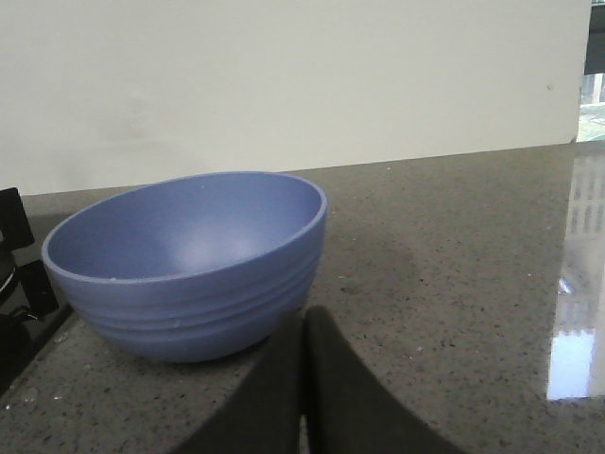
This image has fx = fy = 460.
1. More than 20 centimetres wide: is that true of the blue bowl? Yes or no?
no
